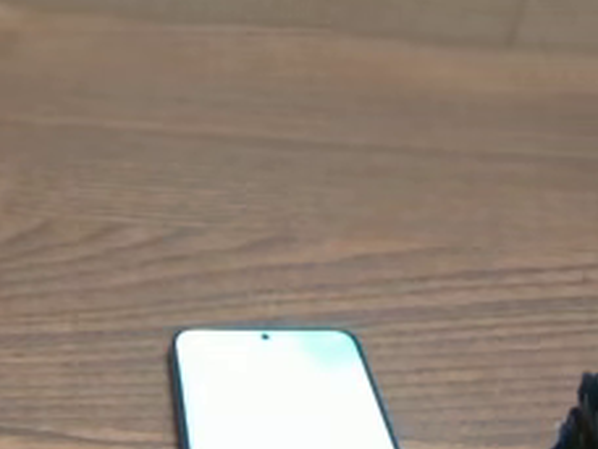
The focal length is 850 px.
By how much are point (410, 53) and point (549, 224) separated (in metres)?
0.205

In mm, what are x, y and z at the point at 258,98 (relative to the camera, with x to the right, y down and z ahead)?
(-26, -79, 530)

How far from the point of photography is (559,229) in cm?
47.0

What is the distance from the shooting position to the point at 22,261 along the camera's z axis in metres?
0.366

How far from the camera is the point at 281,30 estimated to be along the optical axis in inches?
24.47

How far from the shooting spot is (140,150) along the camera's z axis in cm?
45.6

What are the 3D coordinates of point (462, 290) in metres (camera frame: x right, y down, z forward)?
(0.073, 0.029, 0.412)

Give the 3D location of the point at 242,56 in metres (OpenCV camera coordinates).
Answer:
(-0.039, -0.115, 0.576)

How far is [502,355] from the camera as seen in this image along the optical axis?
1.248 feet

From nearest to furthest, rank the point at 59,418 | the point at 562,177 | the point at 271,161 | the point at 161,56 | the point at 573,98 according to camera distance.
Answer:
the point at 59,418 < the point at 271,161 < the point at 562,177 < the point at 161,56 < the point at 573,98

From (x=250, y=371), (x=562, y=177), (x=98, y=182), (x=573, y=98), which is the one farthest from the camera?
(x=573, y=98)

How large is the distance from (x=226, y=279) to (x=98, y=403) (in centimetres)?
9.2

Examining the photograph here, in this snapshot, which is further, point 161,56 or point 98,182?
point 161,56

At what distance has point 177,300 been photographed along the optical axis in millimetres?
367

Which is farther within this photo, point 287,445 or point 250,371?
point 250,371

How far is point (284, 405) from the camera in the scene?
1.051 ft

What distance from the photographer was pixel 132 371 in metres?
0.329

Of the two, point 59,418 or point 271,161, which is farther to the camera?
point 271,161

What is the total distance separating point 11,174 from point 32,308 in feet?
0.326

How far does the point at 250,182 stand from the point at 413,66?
20.8 centimetres

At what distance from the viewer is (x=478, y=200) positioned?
47.8 cm

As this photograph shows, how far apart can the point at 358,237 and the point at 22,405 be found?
18.8cm

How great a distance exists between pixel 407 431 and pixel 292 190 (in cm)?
15.7
